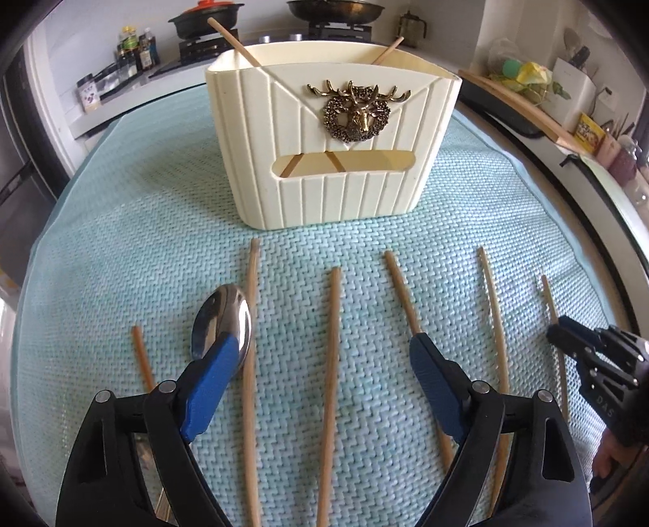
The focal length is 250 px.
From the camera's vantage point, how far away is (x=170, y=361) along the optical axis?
13.6 centimetres

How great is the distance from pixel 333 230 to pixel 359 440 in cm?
15.2

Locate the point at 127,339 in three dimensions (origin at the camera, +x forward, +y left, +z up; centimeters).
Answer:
(14.0, 14.6, -5.3)

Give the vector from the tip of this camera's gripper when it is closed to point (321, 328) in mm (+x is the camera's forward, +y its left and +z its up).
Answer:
(23, 0, -3)

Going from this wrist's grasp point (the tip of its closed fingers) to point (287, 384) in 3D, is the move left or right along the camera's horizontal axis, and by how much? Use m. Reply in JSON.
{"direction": "left", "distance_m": 0.020}

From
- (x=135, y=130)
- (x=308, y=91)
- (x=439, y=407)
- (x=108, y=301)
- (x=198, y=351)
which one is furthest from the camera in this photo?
(x=135, y=130)

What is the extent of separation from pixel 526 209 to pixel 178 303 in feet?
1.28

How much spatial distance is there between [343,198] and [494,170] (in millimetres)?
261

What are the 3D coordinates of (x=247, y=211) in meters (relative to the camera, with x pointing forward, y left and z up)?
(0.178, 0.056, 0.043)

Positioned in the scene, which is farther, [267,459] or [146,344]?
[146,344]

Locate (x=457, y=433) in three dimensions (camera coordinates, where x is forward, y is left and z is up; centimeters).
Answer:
(6.0, -4.4, -5.4)

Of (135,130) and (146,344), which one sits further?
(135,130)

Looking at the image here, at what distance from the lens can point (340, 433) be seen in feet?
0.39

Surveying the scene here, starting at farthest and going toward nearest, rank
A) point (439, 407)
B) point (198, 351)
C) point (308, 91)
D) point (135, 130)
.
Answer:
point (135, 130)
point (198, 351)
point (308, 91)
point (439, 407)

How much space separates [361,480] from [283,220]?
0.18 m

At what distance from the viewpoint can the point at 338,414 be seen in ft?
0.41

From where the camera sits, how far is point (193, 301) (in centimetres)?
16.1

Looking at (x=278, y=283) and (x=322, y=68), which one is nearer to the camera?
(x=322, y=68)

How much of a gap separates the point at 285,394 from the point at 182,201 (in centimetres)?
19.8

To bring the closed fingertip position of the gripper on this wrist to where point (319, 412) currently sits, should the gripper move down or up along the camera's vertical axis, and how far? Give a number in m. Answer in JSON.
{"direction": "down", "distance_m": 0.047}

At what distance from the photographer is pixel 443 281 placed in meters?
0.17

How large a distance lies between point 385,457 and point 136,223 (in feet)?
0.93

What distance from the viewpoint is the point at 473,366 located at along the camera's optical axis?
14.1 cm

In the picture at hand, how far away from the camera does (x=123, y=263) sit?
17.4 centimetres

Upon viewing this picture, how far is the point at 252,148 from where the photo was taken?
129 mm

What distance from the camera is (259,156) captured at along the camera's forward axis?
0.13m

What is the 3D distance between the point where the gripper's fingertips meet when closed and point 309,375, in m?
0.03
